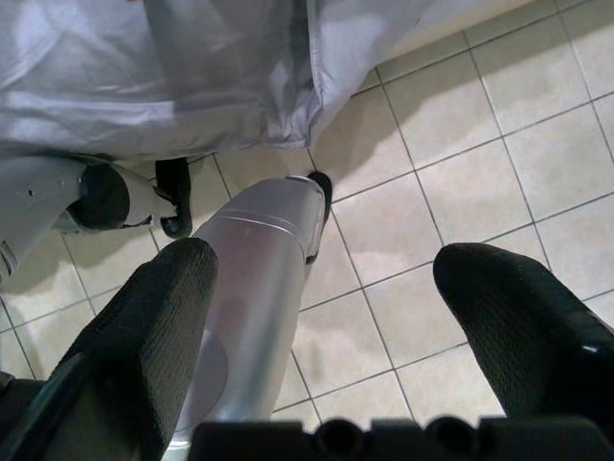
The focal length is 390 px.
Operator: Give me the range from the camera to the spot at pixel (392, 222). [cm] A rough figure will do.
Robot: 73 cm.
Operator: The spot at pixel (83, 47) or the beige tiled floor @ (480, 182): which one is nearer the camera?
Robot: The spot at pixel (83, 47).
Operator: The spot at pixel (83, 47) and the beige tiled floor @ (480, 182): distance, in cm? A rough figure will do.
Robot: 64 cm.
